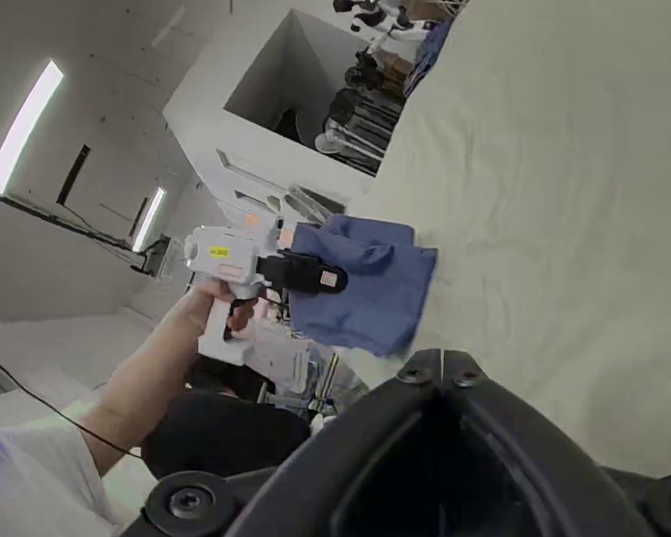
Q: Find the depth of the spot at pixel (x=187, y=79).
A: 4.29 m.
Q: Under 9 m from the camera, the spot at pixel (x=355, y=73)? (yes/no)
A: Yes.
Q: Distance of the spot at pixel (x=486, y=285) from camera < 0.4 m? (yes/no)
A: Yes.
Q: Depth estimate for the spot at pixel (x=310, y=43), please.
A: 5.05 m.
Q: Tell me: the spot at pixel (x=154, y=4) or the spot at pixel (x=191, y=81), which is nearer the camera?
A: The spot at pixel (x=191, y=81).
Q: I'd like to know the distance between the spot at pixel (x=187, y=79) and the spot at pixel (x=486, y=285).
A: 5.16 m.
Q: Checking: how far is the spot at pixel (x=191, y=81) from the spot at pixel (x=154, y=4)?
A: 2.89 m.
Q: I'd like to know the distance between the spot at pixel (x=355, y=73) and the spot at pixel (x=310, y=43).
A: 1.11 m.
